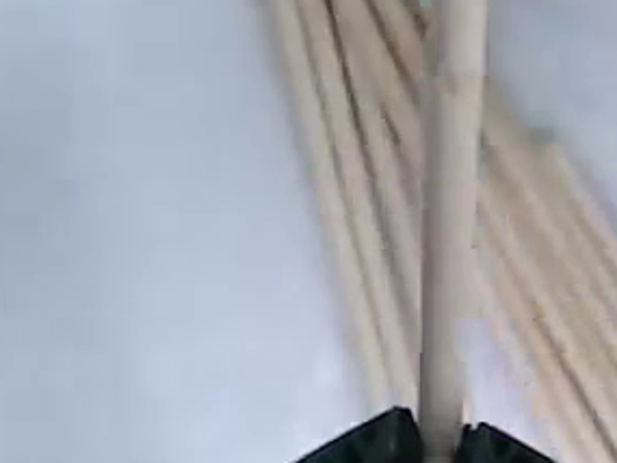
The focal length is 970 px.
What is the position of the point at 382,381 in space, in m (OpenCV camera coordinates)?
(0.016, 0.034, 0.217)

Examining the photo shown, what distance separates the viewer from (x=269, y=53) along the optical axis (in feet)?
0.705

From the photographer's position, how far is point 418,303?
0.708 ft

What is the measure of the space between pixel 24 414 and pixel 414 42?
114 millimetres

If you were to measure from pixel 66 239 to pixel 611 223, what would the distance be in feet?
0.391

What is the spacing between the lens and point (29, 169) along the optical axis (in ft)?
0.699

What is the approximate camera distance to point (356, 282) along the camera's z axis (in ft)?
0.712

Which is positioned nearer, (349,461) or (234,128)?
(349,461)

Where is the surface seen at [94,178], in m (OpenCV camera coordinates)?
(-0.043, -0.011, 0.214)

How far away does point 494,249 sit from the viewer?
0.716ft

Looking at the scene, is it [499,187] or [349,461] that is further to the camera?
[499,187]

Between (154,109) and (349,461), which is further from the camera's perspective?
(154,109)

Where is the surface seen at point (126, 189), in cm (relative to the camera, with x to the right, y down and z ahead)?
(-3.7, -0.9, 21.4)

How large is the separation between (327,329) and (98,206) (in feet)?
0.177

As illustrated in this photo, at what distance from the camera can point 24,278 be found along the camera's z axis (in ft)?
0.701

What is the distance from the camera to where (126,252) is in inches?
8.44

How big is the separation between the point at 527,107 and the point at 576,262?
0.038 metres

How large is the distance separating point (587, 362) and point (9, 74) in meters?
0.138

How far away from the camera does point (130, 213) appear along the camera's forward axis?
0.214 meters

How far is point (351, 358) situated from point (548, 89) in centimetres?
7.5

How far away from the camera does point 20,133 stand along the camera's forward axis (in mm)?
213
